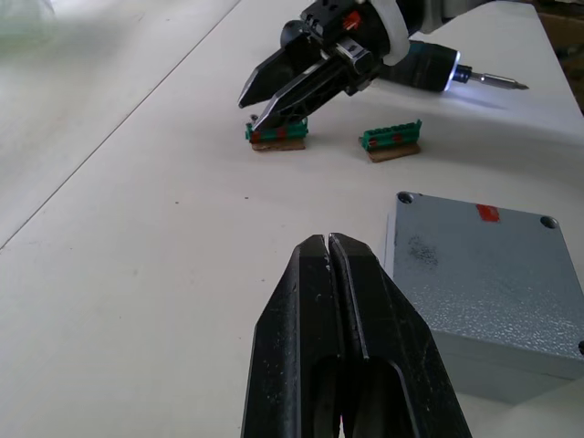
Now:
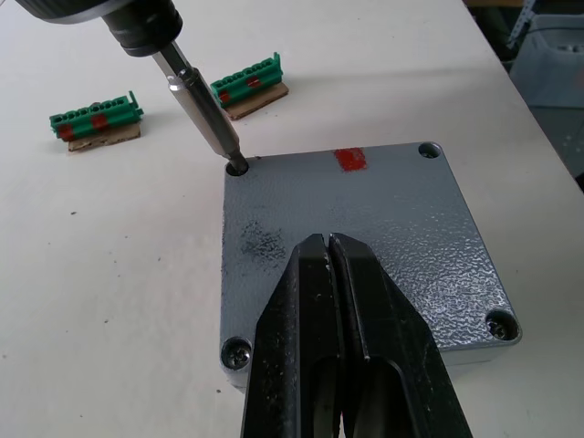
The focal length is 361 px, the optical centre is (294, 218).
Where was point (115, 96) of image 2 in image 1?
hidden
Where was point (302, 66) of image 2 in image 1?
[432, 136]
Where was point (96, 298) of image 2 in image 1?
[260, 253]
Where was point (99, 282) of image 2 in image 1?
[264, 243]
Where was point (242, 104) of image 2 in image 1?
[382, 152]
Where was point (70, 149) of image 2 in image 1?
[254, 148]
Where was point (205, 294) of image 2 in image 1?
hidden
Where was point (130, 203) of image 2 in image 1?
[291, 197]
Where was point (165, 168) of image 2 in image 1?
[319, 180]
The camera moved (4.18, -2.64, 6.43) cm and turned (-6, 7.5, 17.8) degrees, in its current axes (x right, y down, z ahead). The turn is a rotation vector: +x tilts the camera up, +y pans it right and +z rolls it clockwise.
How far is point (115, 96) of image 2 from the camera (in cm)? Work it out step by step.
In image 1: hidden, so can't triangulate
Depth: about 23.4 cm
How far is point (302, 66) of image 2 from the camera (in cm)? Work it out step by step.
In image 1: (432, 136)
Lens distortion: small
Without the rotation = (432, 136) rotated by (6, -7.5, -17.8) degrees = (348, 68)
Parallax in x = 348 - 302 = 46 px
Pixels from centre = 348 - 294 = 54 px
Depth = (focal length * move right - pixels from centre * move ahead) / parallax = (361 * 4.18 - 54 * 6.43) / 46 = (1508.98 - 347.22) / 46 = 1161.76 / 46 = 25.3 cm
